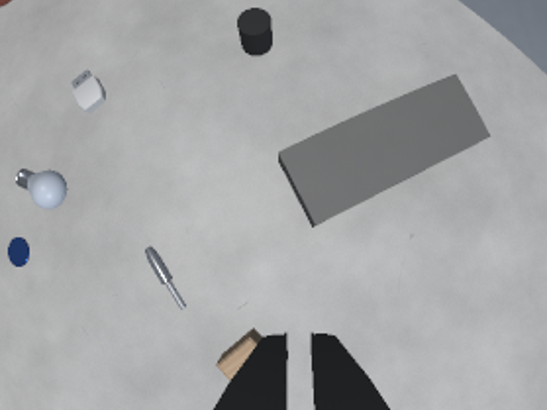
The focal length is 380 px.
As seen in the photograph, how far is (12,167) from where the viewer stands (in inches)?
8.83

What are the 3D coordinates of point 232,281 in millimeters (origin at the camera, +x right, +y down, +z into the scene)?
(-24, 43, 212)

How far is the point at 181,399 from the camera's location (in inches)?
8.08

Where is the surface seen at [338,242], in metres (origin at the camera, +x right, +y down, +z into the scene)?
(0.037, 0.021, 0.212)

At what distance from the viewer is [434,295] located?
20.7 centimetres

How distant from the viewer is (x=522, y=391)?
0.197 metres

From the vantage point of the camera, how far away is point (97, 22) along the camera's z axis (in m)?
0.233

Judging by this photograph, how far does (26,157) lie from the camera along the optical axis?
0.736ft

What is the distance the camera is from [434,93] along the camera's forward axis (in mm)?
194

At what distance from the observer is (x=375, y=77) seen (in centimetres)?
22.1

